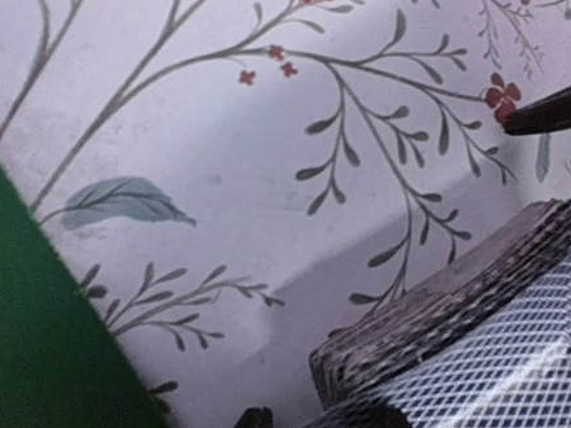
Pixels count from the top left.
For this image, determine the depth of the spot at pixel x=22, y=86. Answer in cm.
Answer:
7.6
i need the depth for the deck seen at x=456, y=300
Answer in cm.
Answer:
9.3
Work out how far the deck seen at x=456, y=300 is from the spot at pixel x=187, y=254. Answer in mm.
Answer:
60
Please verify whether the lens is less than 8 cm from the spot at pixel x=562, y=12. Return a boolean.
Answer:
false
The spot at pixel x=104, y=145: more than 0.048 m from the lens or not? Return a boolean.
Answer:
true
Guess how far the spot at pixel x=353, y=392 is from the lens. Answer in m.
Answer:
0.087
